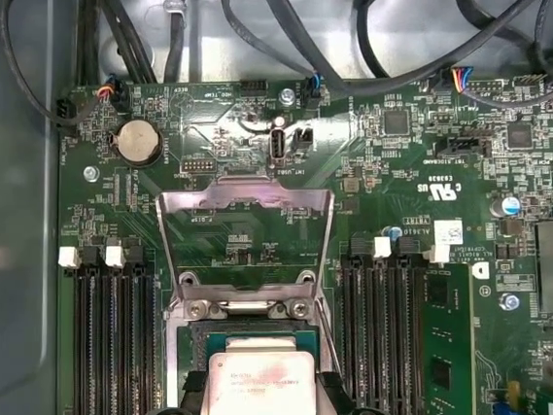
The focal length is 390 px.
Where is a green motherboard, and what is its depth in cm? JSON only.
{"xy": [441, 325], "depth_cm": 15.7}
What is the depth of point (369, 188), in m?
0.181
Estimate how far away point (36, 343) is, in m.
0.168
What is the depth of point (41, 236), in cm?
17.4
